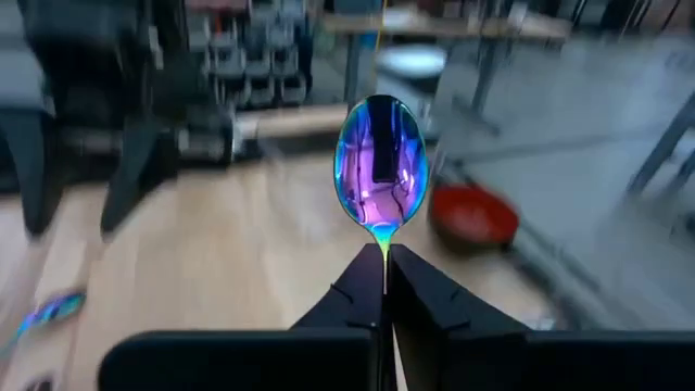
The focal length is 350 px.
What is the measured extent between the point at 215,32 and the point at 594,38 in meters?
5.962

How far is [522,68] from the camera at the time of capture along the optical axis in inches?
167.60

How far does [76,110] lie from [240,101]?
1.992m

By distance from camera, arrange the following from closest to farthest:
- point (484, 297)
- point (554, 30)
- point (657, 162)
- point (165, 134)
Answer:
point (165, 134) → point (484, 297) → point (657, 162) → point (554, 30)

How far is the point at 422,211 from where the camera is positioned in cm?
53.4

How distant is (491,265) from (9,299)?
0.543 metres

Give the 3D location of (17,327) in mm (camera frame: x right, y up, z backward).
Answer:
(-320, -125, -336)

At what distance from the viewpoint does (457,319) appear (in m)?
0.061

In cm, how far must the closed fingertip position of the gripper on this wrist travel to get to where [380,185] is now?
2.2

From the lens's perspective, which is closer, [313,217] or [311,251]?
[311,251]

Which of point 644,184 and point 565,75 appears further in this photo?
point 565,75

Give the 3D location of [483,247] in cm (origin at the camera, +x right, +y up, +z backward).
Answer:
(15.5, -5.7, -40.3)

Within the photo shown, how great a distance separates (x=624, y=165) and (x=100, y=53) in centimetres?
315.0

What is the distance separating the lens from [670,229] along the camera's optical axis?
195.1cm

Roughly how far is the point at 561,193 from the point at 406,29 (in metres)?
1.383

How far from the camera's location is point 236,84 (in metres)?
2.038

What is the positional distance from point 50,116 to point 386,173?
0.785 ft

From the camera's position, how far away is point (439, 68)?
2.061 m

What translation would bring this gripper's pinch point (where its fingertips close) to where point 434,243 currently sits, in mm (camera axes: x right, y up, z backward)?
(107, -44, -369)

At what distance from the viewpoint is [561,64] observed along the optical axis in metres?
4.556

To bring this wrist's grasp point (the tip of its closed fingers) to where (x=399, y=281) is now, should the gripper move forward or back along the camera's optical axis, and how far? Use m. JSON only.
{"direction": "back", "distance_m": 0.025}

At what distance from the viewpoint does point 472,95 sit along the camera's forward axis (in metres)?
3.316

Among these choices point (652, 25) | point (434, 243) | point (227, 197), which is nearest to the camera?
point (434, 243)

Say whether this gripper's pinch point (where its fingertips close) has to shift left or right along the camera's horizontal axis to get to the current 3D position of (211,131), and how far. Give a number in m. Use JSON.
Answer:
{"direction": "left", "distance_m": 0.114}

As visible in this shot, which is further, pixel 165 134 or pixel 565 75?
pixel 565 75

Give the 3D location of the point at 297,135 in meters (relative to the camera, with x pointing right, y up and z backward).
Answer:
(-0.096, 0.116, -0.653)

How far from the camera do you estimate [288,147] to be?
628 mm
